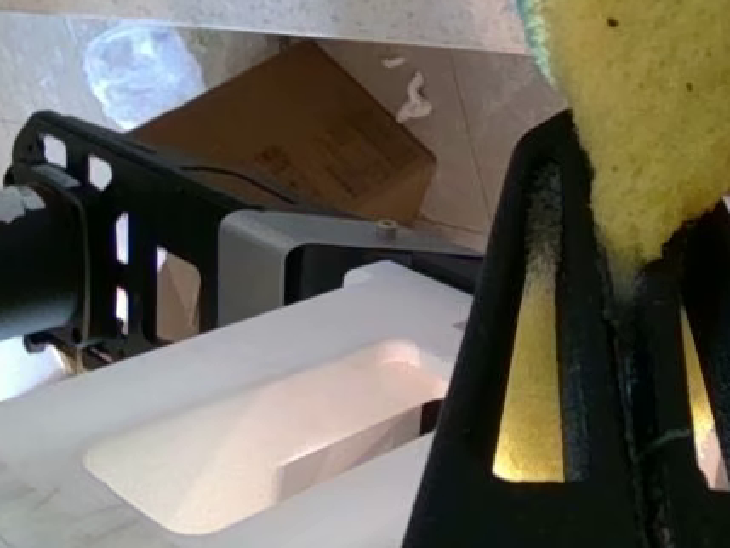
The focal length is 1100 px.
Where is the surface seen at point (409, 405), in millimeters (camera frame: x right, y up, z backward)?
(19, -52, -444)

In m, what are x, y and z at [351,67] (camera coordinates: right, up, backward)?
(-0.021, 0.362, -1.904)

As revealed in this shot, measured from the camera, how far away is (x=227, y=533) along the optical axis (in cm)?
30.5

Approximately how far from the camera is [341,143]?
1820mm

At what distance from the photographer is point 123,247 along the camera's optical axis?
64.8 centimetres

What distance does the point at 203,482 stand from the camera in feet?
1.271

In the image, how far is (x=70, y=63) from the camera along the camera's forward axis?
8.387 ft

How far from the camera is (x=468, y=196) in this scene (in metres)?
1.849

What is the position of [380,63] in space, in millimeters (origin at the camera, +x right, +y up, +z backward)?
(29, 362, -1870)

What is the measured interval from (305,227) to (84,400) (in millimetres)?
200

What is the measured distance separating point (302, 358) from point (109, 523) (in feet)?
0.393

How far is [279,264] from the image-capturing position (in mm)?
536

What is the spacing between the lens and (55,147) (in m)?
0.684

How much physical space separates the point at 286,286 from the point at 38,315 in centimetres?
18.4

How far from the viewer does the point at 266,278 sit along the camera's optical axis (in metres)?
0.544
